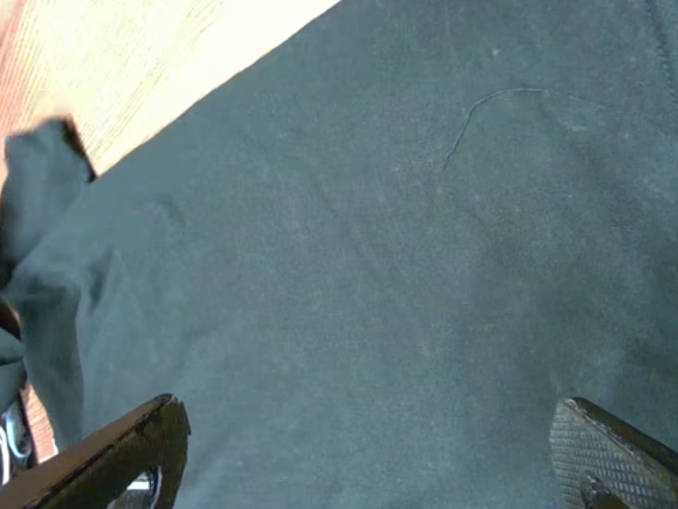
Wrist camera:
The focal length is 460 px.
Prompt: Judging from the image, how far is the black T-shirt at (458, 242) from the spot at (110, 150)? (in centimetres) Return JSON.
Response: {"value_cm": 28.9}

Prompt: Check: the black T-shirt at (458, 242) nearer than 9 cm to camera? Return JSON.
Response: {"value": false}

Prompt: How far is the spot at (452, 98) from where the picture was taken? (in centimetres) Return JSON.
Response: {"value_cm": 18.9}

